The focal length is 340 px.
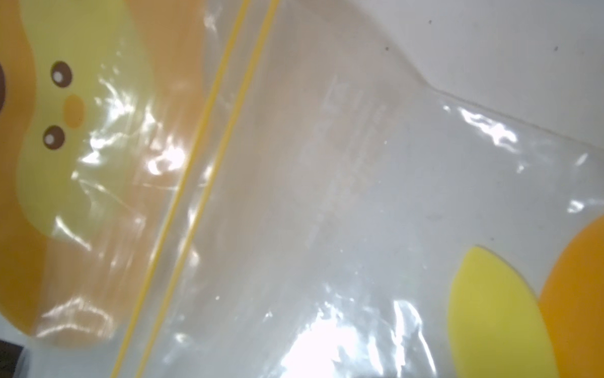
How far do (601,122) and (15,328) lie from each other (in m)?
0.21

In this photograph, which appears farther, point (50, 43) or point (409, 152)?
point (50, 43)

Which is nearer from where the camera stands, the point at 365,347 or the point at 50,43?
the point at 365,347

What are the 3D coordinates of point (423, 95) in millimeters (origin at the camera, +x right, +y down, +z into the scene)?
(37, -26, 101)

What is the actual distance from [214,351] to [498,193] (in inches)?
3.87

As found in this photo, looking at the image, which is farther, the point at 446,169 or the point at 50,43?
the point at 50,43

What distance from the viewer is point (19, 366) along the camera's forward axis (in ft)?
0.45

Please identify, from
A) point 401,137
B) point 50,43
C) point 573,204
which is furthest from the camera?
point 50,43

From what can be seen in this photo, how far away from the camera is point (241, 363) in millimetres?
108

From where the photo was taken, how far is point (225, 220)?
11.6cm

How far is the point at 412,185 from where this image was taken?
9.7 cm

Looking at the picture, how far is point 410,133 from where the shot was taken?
0.10 meters

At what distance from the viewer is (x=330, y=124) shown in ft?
0.36

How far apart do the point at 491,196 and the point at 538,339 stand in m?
0.04

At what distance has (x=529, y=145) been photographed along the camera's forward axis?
0.283 ft

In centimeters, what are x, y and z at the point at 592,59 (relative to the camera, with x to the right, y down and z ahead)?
(7.7, -3.2, 8.5)

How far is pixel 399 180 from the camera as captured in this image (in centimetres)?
9.8

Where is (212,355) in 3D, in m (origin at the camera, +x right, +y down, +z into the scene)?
(-0.029, 0.052, 0.112)

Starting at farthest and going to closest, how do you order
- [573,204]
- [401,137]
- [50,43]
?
[50,43] > [401,137] > [573,204]

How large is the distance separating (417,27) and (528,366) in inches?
3.73

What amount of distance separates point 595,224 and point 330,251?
0.07 m

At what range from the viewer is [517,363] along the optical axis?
0.08 metres
